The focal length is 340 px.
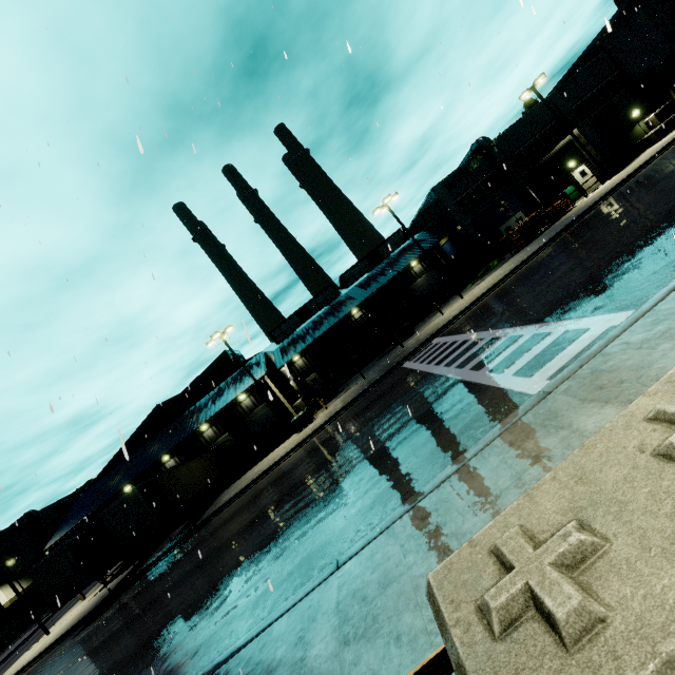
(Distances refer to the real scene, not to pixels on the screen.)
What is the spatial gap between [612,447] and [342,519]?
7.85 m

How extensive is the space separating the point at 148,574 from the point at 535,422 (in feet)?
79.3

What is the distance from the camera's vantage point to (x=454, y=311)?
947 inches

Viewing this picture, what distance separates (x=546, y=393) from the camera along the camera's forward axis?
20.3ft

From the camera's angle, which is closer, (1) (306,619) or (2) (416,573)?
(2) (416,573)

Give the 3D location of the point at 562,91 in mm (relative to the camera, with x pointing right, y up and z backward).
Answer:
(23789, 26018, -35656)

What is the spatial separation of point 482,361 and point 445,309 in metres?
19.7

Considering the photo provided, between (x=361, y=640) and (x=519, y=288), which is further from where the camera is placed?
(x=519, y=288)

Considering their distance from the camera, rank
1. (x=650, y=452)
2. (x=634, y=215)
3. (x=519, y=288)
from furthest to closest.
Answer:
(x=519, y=288)
(x=634, y=215)
(x=650, y=452)

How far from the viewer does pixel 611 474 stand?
1.53 metres

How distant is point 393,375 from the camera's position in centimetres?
2028

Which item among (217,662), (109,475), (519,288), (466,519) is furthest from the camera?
(109,475)

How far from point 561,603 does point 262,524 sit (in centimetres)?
1352

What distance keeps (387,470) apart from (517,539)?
790 cm

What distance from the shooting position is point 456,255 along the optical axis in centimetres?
4038

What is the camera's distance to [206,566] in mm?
12984

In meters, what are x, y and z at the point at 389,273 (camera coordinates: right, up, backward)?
(5.79, 7.07, -37.41)

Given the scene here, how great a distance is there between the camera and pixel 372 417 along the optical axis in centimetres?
1512

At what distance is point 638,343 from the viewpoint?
5.62 meters

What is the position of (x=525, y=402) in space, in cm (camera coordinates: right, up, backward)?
(360, -124, -645)

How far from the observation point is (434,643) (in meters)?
3.56

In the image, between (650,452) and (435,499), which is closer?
(650,452)

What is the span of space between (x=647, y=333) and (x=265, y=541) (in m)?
11.2
